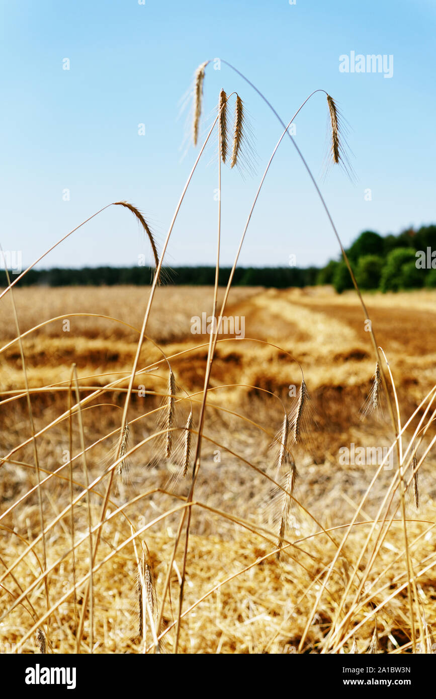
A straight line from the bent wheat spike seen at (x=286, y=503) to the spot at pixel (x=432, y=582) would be 13.0 inches long.
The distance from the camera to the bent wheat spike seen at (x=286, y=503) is 19.3 inches.
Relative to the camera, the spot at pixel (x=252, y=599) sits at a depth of 27.5 inches.
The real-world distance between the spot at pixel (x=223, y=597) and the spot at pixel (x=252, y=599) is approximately 1.9 inches.
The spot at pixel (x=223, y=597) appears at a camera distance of 28.3 inches.
